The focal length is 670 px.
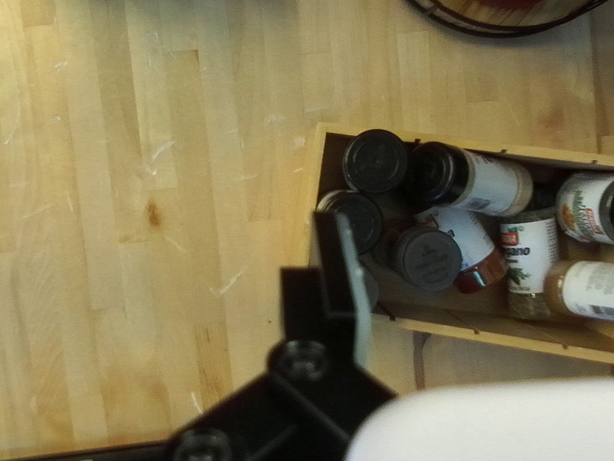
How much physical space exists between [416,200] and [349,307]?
372 millimetres

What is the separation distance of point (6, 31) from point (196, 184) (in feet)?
0.66

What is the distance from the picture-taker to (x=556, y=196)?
561mm

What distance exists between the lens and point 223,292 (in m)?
0.58

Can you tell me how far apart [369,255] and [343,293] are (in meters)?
0.39

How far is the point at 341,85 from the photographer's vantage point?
57.6 cm

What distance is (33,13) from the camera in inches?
21.28

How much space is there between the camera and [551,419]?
0.291 feet

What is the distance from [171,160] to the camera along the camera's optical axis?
564 mm

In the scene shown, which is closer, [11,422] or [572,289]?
[572,289]

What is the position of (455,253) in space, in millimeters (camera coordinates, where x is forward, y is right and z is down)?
(469, 101, 16)

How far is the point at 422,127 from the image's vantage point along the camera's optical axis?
0.59 meters

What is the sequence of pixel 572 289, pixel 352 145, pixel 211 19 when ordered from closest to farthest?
pixel 352 145 < pixel 572 289 < pixel 211 19

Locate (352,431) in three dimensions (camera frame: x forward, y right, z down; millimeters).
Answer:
(96, 6, 29)

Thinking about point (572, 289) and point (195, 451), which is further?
point (572, 289)

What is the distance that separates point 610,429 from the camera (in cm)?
8.6

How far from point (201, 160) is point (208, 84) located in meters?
0.06

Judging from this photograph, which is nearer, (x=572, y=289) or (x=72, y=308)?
(x=572, y=289)

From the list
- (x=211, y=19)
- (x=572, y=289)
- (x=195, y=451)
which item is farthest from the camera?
(x=211, y=19)

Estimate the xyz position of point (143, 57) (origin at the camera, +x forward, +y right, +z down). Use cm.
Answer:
(55.4, -13.7, -14.5)

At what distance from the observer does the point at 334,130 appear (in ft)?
1.67

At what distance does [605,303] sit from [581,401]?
17.13 inches

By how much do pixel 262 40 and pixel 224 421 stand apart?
0.49m
